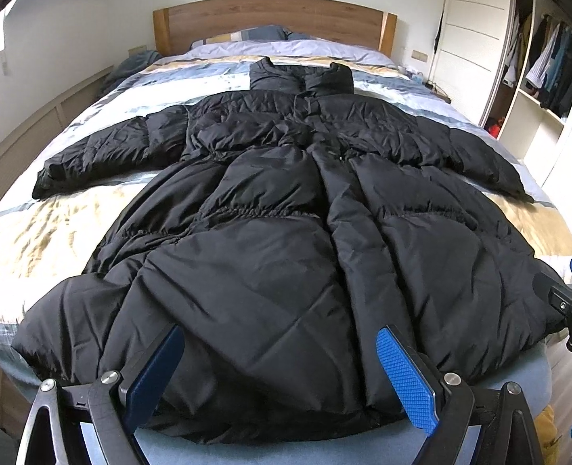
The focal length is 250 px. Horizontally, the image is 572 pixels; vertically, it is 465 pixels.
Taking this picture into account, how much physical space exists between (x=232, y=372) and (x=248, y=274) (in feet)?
0.224

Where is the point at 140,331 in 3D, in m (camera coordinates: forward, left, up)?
(0.123, 0.088, -0.058)

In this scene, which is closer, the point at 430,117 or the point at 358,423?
the point at 358,423

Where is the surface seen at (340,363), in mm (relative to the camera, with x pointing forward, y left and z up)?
(125, -32, -74)

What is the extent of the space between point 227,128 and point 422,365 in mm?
387

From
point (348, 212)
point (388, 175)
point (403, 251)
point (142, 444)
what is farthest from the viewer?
point (388, 175)

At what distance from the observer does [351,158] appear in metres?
0.350

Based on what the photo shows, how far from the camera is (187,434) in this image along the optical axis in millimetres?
101

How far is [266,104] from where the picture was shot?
1.594ft

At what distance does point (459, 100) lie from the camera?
1.458m

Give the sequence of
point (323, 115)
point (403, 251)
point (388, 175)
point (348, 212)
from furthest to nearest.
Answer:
point (323, 115)
point (388, 175)
point (348, 212)
point (403, 251)

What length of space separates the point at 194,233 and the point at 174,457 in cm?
18.9

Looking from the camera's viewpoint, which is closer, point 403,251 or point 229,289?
point 229,289

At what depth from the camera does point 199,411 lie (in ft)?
0.323

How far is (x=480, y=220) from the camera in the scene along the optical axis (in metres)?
0.298

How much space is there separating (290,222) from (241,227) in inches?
1.67

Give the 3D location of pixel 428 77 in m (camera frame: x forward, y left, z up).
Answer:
(1.716, -1.330, 1.486)

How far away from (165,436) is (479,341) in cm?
24.8

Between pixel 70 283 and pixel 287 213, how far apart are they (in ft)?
0.671

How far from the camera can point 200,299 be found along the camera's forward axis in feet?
0.499

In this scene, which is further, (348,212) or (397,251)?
(348,212)

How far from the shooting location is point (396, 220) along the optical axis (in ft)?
0.768

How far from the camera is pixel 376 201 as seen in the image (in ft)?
0.849
